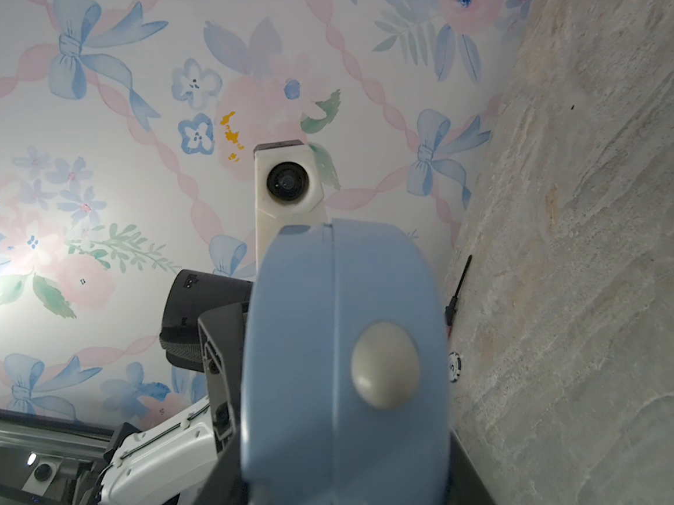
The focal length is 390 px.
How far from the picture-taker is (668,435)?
280mm

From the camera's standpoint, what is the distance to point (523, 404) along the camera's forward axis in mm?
428

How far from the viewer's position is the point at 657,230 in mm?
313

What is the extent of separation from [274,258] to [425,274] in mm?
31

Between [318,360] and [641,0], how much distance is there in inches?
19.99

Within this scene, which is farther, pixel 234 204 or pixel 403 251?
pixel 234 204

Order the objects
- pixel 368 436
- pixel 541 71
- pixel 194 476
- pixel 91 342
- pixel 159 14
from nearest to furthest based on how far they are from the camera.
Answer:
pixel 368 436, pixel 194 476, pixel 541 71, pixel 159 14, pixel 91 342

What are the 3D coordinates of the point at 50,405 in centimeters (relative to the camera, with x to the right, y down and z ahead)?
(-49.3, 24.3, 71.5)

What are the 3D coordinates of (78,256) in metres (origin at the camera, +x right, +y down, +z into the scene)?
(-0.421, 0.003, 0.659)

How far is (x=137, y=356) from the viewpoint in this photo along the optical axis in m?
0.71

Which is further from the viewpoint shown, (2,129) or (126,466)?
(2,129)

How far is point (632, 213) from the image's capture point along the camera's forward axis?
340mm

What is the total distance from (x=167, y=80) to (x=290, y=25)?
0.700ft

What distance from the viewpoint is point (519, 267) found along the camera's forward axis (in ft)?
1.57

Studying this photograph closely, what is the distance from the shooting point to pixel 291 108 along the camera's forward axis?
64.3 cm

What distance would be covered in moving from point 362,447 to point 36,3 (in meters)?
0.77

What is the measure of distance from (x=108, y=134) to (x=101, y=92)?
60 millimetres

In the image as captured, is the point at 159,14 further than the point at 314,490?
Yes

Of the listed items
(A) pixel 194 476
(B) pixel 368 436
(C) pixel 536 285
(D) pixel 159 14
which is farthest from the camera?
(D) pixel 159 14

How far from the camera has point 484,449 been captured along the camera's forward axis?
1.562ft

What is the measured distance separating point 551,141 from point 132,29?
0.62 meters

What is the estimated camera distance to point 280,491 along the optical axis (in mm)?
69

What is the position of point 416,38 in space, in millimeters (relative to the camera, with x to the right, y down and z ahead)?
(137, -345, 641)
